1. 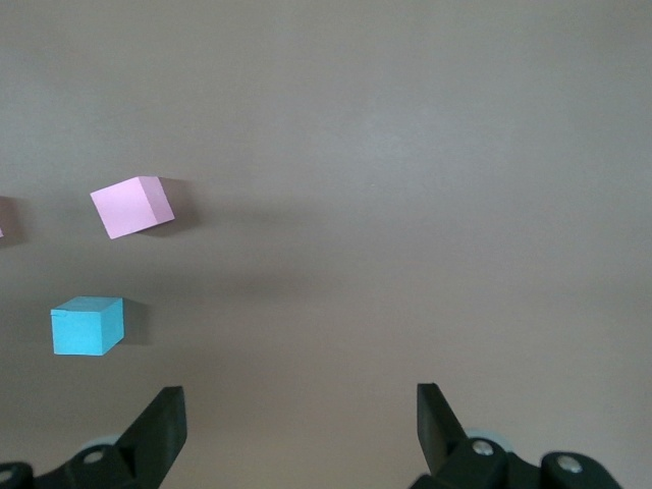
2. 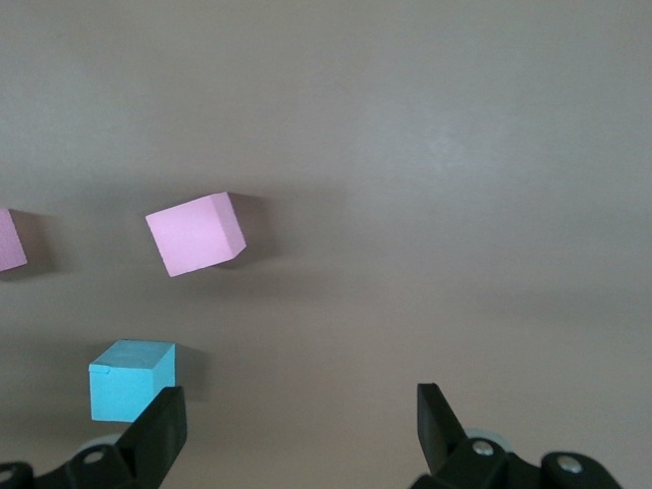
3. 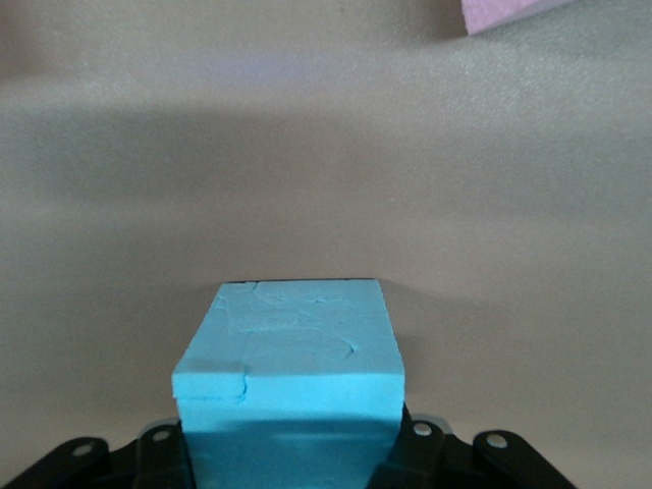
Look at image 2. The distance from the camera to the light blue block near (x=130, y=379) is 14.6 inches.
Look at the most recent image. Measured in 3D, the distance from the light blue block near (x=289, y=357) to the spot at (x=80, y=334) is 4.3 inches.
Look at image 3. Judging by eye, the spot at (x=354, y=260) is 6.0 inches from the camera.
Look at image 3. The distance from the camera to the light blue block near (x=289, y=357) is 4.4 inches.
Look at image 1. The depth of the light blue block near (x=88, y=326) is 19.2 inches.
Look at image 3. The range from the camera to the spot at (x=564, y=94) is 5.2 inches.
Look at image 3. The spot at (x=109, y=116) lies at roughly 5.4 inches from the camera.
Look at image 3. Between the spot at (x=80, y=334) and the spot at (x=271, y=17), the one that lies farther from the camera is the spot at (x=80, y=334).
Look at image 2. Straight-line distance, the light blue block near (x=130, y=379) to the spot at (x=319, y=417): 8.0 inches.
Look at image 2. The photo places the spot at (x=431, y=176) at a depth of 15.5 inches.
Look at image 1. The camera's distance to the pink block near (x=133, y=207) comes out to 18.2 inches.
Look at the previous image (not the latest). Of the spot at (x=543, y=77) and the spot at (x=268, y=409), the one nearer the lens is the spot at (x=543, y=77).
